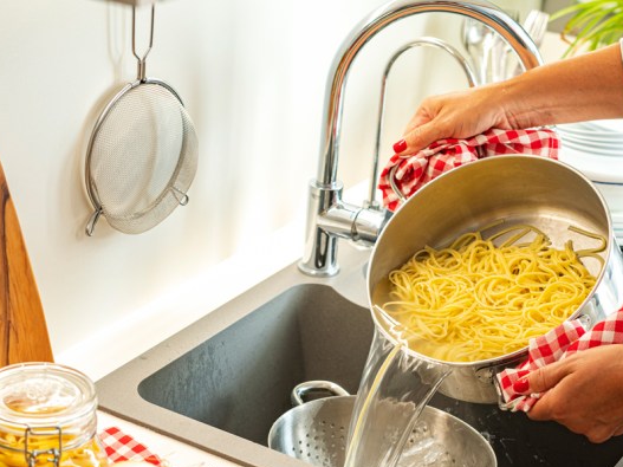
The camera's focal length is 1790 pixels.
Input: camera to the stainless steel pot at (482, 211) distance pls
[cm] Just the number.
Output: 163.9
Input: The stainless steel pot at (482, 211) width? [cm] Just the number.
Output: 22.5
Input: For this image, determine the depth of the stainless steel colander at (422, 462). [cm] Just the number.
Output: 168.3
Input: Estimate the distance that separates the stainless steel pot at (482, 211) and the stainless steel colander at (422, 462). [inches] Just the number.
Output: 9.5
